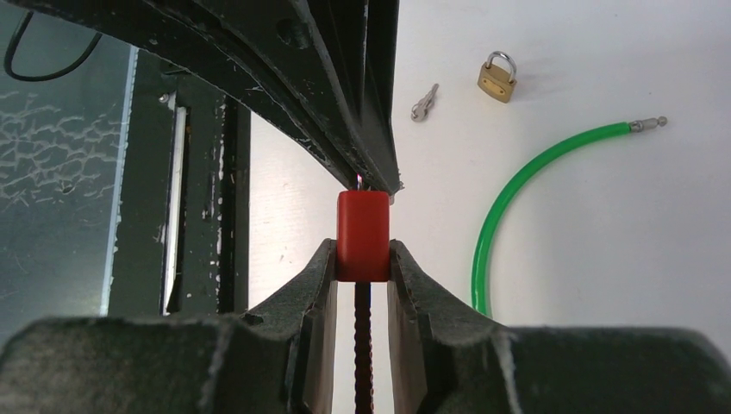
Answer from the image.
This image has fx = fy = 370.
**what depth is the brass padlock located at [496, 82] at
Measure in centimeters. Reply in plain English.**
The depth of the brass padlock located at [496, 82] is 35.7 cm.

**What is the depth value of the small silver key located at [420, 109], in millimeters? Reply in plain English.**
From where the picture was taken, the small silver key located at [420, 109] is about 383 mm away.

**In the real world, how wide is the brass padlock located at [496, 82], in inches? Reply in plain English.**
The span of the brass padlock located at [496, 82] from edge to edge is 1.4 in.

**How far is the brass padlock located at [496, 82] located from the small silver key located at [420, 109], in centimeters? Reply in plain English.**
Measured in 3D, the distance from the brass padlock located at [496, 82] to the small silver key located at [420, 109] is 7.7 cm.

